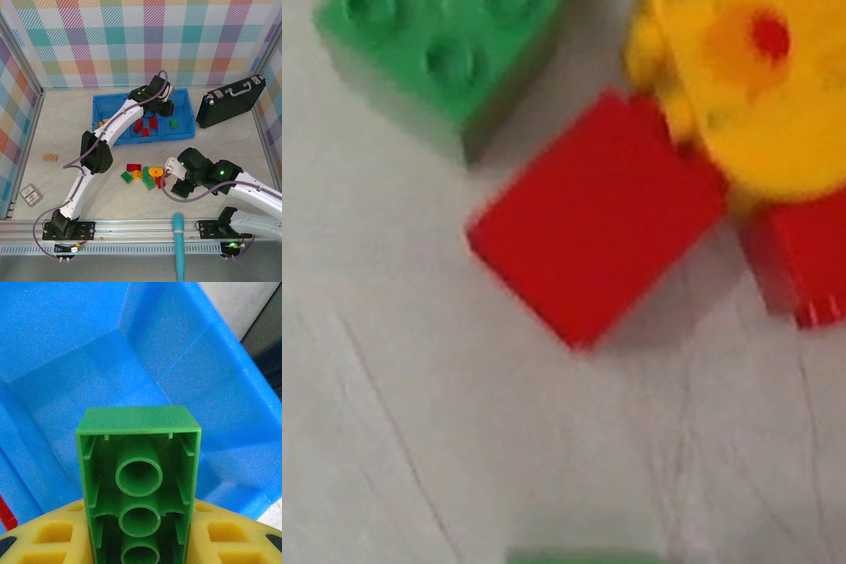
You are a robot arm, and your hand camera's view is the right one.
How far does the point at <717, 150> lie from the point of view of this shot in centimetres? It's 20.3 cm away.
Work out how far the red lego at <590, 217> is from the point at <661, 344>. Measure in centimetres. Around 4.2 cm.
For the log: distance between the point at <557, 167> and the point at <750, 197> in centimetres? Roughly 3.8 cm in a straight line.
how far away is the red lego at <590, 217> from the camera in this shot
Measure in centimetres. Estimated at 20.1 cm.
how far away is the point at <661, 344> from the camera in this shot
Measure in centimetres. 23.1 cm or so.
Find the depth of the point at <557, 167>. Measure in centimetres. The depth is 20.2 cm.
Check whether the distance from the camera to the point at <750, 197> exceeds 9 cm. yes
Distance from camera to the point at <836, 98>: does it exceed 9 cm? yes
